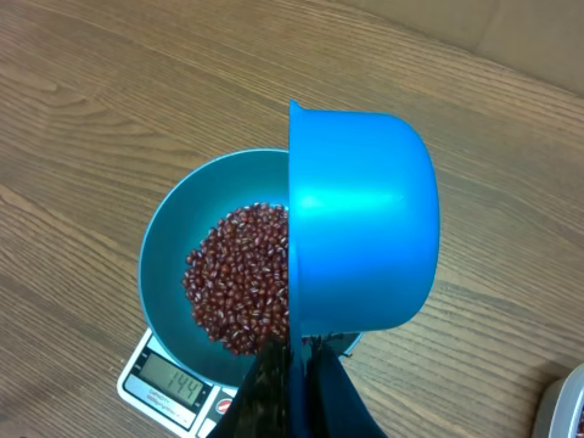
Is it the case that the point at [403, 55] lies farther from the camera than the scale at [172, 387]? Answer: Yes.
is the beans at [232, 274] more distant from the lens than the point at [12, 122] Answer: No.
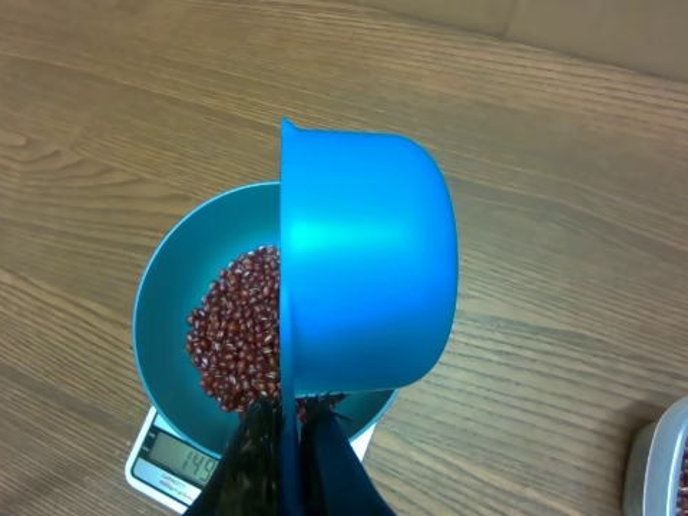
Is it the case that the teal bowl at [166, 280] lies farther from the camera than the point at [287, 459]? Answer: Yes.
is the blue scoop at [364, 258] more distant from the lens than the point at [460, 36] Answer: No.
